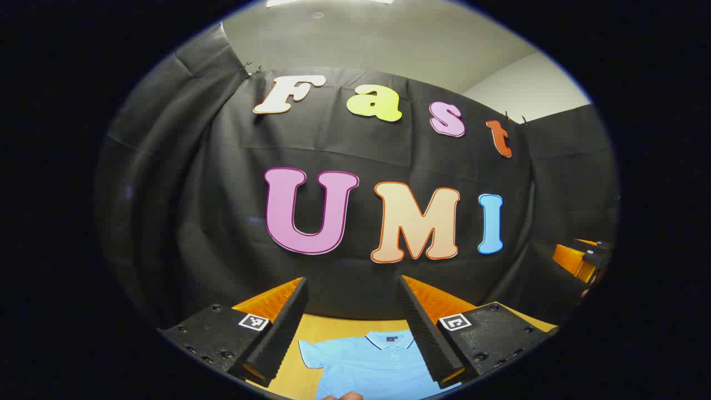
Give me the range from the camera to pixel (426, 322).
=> 7.3 cm
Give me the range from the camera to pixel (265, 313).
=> 8.0 cm
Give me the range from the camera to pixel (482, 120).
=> 64.3 cm
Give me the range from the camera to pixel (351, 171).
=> 55.5 cm
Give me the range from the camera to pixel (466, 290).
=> 52.1 cm
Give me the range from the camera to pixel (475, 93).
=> 134.3 cm
